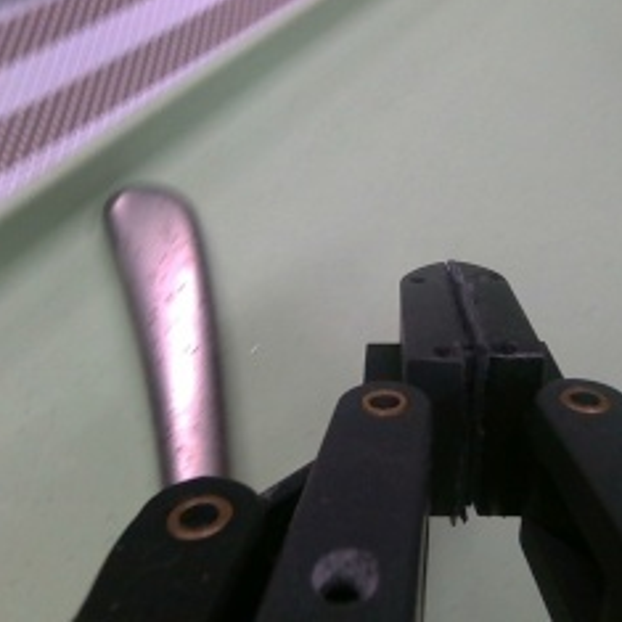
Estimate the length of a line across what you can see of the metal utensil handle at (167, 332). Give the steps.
Physical span ~ 1.5 cm
Edges: (137, 338), (215, 324)
Span in pixels = sqrt((215 - 137)**2 + (338 - 324)**2) = 79 px
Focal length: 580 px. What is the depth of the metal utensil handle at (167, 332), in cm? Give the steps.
Depth = focal length * physical span / span in pixels = 580 * 1.5 / 79 = 11.0 cm
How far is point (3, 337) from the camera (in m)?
0.104
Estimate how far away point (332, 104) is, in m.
0.149
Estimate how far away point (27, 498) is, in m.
0.095
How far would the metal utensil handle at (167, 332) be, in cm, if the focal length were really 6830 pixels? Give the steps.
Depth = focal length * physical span / span in pixels = 6830 * 1.5 / 79 = 129.7 cm
